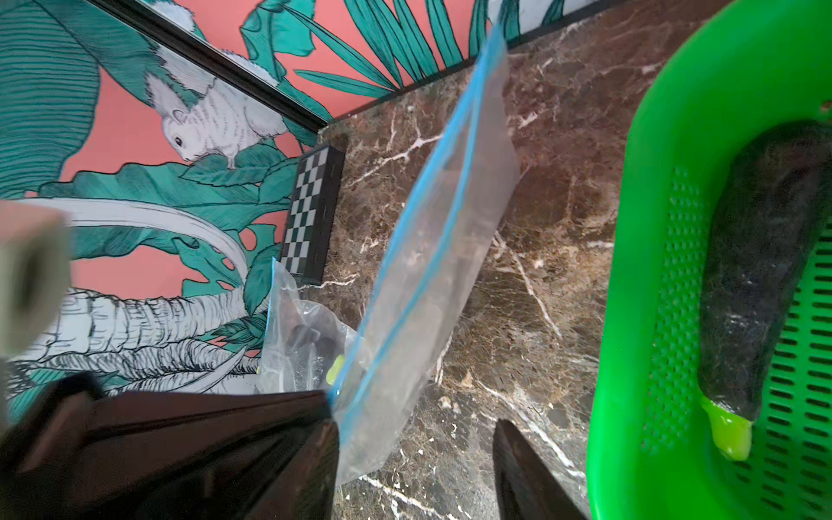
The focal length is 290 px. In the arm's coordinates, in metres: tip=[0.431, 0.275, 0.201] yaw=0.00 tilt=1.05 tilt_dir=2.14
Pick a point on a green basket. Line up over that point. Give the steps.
Green basket: at (746, 78)
Where the gripper would land: (581, 406)
Gap right in the picture: about 0.118 m
Gap up in the picture: about 0.140 m
Picture right, in the arm's axes = (cos(yaw), sin(yaw)) = (cos(0.00), sin(0.00)) = (1.000, 0.000)
Picture up, in the arm's axes = (-sin(yaw), cos(yaw)) = (0.000, 1.000)
Move = gap right * picture right + gap up * picture up = 0.118 * (1.000, 0.000) + 0.140 * (0.000, 1.000) = (0.118, 0.140) m
Goal = tip + move = (0.431, 0.275) + (0.118, 0.140) = (0.549, 0.415) m
Length of the move = sqrt(0.118^2 + 0.140^2) = 0.183 m
Lined up before the move (within 0.02 m)? 0.183 >= 0.02, so no
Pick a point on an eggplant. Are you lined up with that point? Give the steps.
Eggplant: at (746, 291)
Where the gripper would land: (581, 406)
Gap right in the picture: about 0.099 m
Gap up in the picture: about 0.057 m
Picture right, in the arm's axes = (cos(yaw), sin(yaw)) = (cos(0.00), sin(0.00)) = (1.000, 0.000)
Picture up, in the arm's axes = (-sin(yaw), cos(yaw)) = (0.000, 1.000)
Move = gap right * picture right + gap up * picture up = 0.099 * (1.000, 0.000) + 0.057 * (0.000, 1.000) = (0.099, 0.057) m
Goal = tip + move = (0.431, 0.275) + (0.099, 0.057) = (0.530, 0.332) m
Length of the move = sqrt(0.099^2 + 0.057^2) = 0.114 m
Lined up (within 0.02 m)? 0.114 >= 0.02, so no
